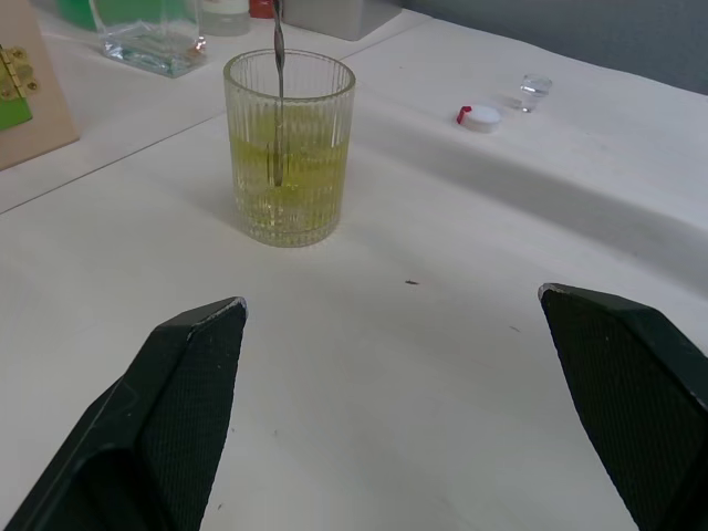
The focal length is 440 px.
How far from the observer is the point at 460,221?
12.41 inches

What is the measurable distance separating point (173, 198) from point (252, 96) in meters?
0.121

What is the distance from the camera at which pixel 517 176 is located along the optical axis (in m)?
0.367

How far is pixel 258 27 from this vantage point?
0.543m

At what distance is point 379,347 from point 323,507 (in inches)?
3.22

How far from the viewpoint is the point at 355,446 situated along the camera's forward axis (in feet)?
0.627

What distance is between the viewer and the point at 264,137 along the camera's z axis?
22.5cm

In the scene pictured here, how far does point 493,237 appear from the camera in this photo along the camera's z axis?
30.6 centimetres

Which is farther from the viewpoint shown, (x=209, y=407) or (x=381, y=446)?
(x=381, y=446)

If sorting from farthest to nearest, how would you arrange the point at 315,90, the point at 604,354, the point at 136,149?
the point at 136,149 → the point at 315,90 → the point at 604,354

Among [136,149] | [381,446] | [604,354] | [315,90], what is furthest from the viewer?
[136,149]

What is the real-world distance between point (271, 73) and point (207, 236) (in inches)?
4.19

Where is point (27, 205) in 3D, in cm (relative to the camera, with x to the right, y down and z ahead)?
(-21.4, -3.9, 28.4)

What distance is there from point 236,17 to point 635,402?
548mm

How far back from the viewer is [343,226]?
29.9cm

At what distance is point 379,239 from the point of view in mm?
293

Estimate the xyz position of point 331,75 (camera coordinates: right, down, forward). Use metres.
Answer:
(-0.013, -0.108, 0.250)

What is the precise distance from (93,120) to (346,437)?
34.2 cm

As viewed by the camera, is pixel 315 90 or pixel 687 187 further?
pixel 687 187

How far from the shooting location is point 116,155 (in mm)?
333

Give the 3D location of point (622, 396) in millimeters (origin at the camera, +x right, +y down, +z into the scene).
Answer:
(45, 22, 73)

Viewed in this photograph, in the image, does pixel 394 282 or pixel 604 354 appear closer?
pixel 604 354

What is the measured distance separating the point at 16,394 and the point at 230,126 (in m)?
0.163
